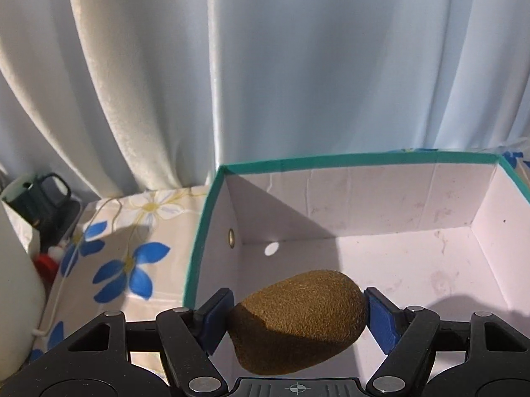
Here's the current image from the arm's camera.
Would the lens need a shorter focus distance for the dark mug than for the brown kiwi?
no
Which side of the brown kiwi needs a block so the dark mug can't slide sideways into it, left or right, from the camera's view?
left
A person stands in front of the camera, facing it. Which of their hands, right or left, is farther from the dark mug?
left
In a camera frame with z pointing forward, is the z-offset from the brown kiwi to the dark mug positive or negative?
positive
